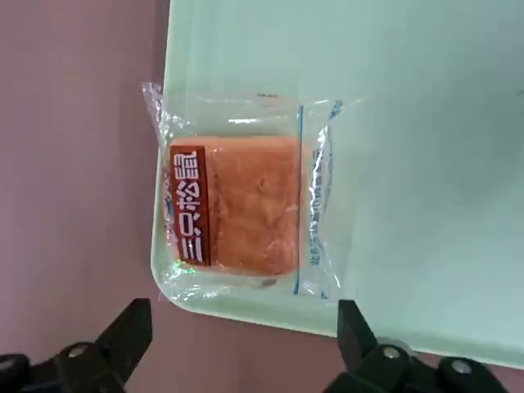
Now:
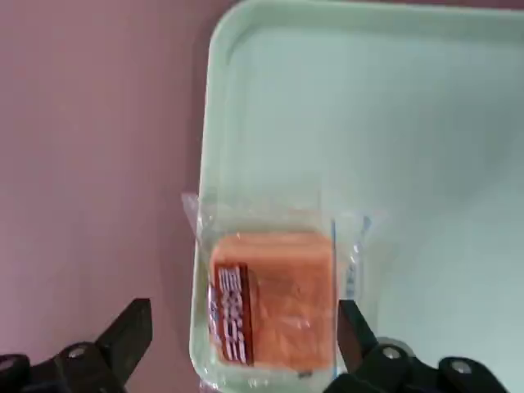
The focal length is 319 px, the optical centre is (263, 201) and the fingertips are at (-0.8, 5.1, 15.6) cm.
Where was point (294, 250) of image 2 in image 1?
[258, 139]
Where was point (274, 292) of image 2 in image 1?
[235, 186]
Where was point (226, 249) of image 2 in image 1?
[184, 135]
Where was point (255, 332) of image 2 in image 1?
[213, 230]
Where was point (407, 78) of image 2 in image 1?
out of view
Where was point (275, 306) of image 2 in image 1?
[235, 202]
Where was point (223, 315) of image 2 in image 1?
[179, 207]
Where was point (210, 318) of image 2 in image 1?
[166, 214]
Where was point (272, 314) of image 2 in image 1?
[232, 211]
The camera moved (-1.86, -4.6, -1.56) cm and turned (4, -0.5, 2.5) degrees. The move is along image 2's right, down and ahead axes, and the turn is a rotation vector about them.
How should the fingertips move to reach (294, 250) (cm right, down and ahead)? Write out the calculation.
Same point in image 1: (258, 139)
Lens distortion: small
Without the rotation = (258, 139) rotated by (-4, 0.5, -2.5) degrees = (259, 162)
Shift in y = 162 - 250 = -88 px
Pixels from centre = 162 - 201 = -39 px
Depth = (focal length * move down - pixels from centre * move ahead) / shift = (319 * (-4.6) - (-39) * (-1.56)) / (-88) = (-1467.4 - 60.84) / (-88) = -1528.24 / (-88) = 17.4 cm
Right of the camera = (x - centre x) * depth / focal length = (294 - 263) * 17.4 / 319 = 1.7 cm
Down from the camera = (y - centre y) * depth / focal length = (250 - 201) * 17.4 / 319 = 2.7 cm
Offset = (right, down, depth) - fingertips = (1.7, 2.7, 17.4) - (-0.8, 5.1, 15.6) = (2.5, -2.4, 1.8) cm
Is that point where the fingertips would close? no
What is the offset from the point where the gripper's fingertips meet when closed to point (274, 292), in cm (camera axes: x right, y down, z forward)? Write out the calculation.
Same point in image 1: (235, 186)
Lens distortion: small
Without the rotation = (235, 186) rotated by (-4, 0.5, -2.5) degrees = (238, 209)
Shift in y = 209 - 292 = -83 px
Pixels from centre = 209 - 201 = 8 px
Depth = (focal length * move down - pixels from centre * move ahead) / shift = (319 * (-4.6) - 8 * (-1.56)) / (-83) = (-1467.4 - (-12.48)) / (-83) = -1454.92 / (-83) = 17.5 cm
Right of the camera = (x - centre x) * depth / focal length = (274 - 263) * 17.5 / 319 = 0.6 cm
Down from the camera = (y - centre y) * depth / focal length = (292 - 201) * 17.5 / 319 = 5.0 cm
Offset = (right, down, depth) - fingertips = (0.6, 5.0, 17.5) - (-0.8, 5.1, 15.6) = (1.4, -0.1, 1.9) cm
Is that point where the fingertips would close? no
